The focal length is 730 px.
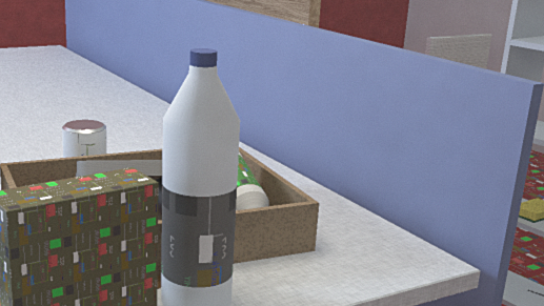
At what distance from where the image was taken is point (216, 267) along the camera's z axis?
33.61 inches

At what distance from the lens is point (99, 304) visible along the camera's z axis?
0.75 m

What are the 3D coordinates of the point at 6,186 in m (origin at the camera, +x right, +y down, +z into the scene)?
(-0.389, 0.049, 1.051)

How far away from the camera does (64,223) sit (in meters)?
0.70

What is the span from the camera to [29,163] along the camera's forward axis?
1.13 m

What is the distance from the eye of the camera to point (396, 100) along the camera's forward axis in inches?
46.65

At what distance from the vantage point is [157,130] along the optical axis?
1.60 meters

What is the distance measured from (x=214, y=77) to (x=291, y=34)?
615 millimetres

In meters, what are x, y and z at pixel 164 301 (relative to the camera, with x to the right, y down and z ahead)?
(-0.130, 0.181, 0.881)

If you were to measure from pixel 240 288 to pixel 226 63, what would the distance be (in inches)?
30.64

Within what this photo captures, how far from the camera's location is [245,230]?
3.281 ft

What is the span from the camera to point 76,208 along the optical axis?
0.71 m

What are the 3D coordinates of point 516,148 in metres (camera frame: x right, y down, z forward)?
(0.321, -0.005, 1.003)

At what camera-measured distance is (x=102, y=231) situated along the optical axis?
0.73 metres
